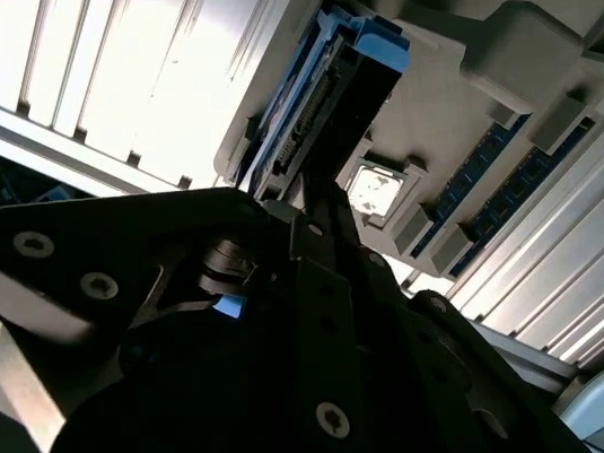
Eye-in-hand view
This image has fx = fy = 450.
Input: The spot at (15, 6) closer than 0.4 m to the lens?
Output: Yes
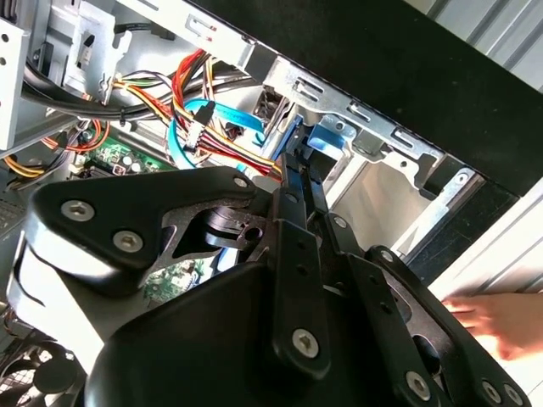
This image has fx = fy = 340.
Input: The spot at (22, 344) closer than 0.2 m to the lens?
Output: No
